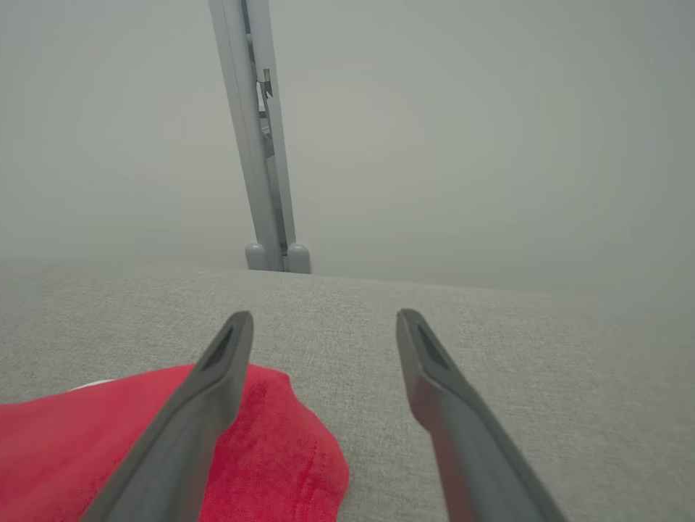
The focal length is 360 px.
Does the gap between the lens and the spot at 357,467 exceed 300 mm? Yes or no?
No.

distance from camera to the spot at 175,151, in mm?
The spot at 175,151 sits about 558 mm away.

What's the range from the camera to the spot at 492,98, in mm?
About 454 mm.

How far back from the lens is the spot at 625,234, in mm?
Roughly 503 mm from the viewpoint.

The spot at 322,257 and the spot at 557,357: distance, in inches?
roughly 17.4 in

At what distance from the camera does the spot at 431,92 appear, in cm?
That's 46.4 cm.

